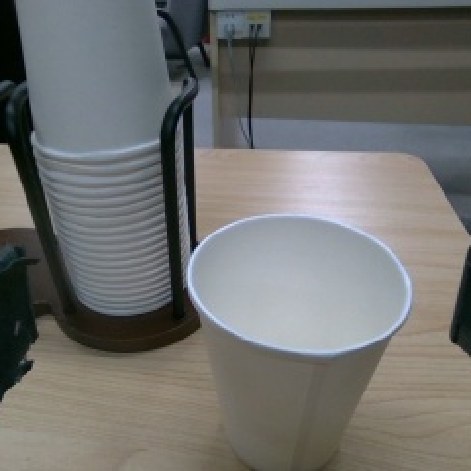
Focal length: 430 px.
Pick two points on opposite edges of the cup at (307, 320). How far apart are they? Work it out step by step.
True size: about 9.2 cm
Edge pixels: (280, 214), (339, 440)
Size in pixels = sqrt((339 - 280)^2 + (440 - 214)^2) = 234 px
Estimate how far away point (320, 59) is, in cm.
137.7
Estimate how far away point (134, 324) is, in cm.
23.8
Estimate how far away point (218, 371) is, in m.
0.155
